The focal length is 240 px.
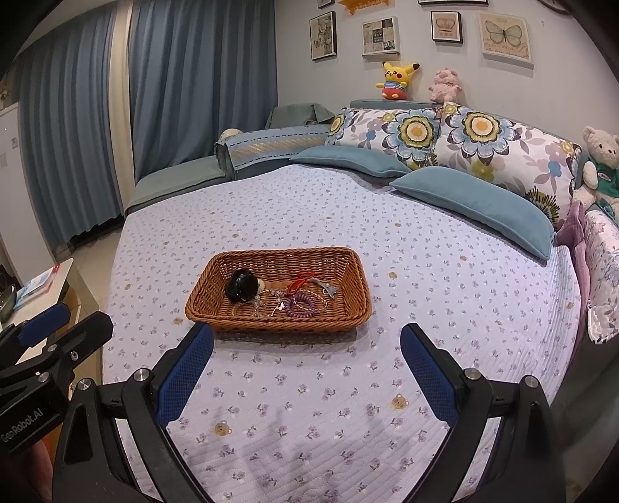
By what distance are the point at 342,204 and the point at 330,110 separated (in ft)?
4.38

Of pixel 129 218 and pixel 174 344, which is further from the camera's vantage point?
pixel 129 218

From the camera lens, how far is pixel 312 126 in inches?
56.82

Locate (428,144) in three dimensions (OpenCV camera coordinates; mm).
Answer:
(550, -518, 898)

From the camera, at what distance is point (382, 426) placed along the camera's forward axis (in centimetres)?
22.6

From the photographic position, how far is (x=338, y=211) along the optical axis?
2.523 feet

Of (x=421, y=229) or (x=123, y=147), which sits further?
(x=123, y=147)

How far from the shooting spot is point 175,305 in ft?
1.38

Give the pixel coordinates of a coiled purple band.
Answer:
(300,305)

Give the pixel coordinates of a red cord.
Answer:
(300,281)

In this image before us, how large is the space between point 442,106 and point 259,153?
1014 mm

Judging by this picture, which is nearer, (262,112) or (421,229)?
(421,229)

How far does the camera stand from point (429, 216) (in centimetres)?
69.3

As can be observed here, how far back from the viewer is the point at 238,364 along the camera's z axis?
0.32 m

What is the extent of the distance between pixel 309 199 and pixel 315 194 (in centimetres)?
5.1

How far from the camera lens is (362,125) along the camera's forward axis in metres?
1.12

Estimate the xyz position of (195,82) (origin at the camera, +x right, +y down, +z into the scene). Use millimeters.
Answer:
(-1108, -1717, 1658)

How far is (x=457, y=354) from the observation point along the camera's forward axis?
0.29 meters

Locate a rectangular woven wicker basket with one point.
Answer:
[350,315]

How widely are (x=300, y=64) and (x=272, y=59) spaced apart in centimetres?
51.9
